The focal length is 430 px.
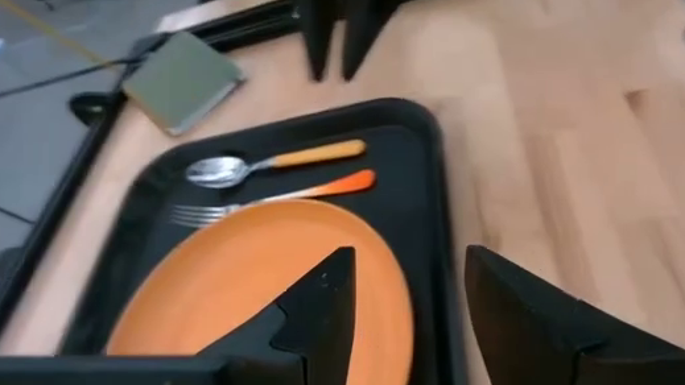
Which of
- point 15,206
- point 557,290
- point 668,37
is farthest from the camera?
point 15,206

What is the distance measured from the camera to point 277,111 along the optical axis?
1.689 feet

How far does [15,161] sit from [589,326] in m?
3.200

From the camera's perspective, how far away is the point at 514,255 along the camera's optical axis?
0.305 meters

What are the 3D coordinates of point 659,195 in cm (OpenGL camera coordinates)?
(22.9, -0.2, -29.0)

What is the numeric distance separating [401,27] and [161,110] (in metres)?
0.332

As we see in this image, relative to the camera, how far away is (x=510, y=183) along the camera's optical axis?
34.2 centimetres

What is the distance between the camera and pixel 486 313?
8.9cm

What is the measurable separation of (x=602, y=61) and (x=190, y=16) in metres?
0.641

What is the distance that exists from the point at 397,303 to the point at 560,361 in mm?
231

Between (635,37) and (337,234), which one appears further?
(635,37)

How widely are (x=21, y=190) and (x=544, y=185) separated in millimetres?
2755

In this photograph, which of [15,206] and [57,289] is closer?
[57,289]

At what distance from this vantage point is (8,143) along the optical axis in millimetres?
2789

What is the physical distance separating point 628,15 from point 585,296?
305 mm

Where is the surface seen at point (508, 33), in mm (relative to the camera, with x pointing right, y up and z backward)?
(180, 172, -449)

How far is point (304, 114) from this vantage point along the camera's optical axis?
494 mm

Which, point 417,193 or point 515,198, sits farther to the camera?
point 417,193

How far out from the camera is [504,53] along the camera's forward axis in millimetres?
433

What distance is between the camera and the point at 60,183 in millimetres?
566

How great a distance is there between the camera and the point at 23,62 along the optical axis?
3.569 metres

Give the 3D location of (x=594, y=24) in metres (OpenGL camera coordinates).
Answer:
(0.255, 0.170, -0.412)

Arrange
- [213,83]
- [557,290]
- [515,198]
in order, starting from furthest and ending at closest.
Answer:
1. [213,83]
2. [515,198]
3. [557,290]
